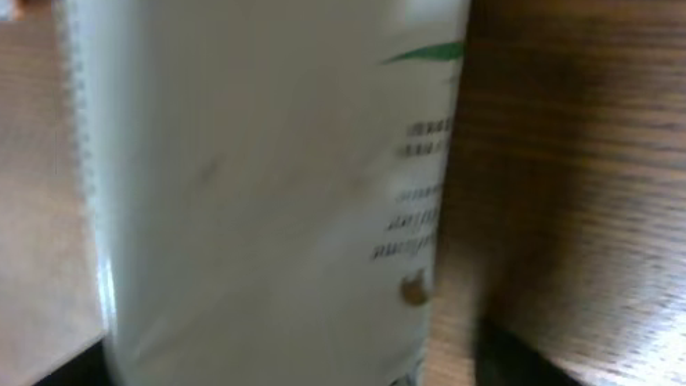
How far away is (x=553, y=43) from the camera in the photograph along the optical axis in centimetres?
7.7

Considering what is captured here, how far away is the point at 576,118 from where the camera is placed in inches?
3.12

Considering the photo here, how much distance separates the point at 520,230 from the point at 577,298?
0.67 inches

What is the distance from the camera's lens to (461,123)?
0.285 ft

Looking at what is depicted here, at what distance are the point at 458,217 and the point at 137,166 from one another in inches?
2.46

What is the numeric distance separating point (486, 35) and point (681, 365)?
0.07m

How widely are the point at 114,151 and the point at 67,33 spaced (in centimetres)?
8.5

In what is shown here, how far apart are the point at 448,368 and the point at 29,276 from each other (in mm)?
161

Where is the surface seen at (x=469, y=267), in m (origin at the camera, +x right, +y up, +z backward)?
(0.026, -0.016, -0.097)

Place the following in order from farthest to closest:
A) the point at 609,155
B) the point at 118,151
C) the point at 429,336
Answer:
the point at 429,336 → the point at 609,155 → the point at 118,151

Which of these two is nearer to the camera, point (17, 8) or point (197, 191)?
point (197, 191)

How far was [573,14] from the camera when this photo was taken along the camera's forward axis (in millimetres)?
74

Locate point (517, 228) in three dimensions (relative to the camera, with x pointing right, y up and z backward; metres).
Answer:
(0.034, -0.007, -0.090)

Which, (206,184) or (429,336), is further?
(429,336)

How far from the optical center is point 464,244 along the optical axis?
0.10 m

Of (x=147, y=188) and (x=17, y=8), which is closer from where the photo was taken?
(x=147, y=188)

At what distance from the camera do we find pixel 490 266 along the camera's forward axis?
0.311 ft

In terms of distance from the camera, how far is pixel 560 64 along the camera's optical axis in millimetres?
77

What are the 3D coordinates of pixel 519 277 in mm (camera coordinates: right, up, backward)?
(35, -17, -93)

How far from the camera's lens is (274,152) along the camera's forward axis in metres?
0.07

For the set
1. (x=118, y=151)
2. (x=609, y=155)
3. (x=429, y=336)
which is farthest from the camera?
(x=429, y=336)

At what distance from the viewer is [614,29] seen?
0.07 metres
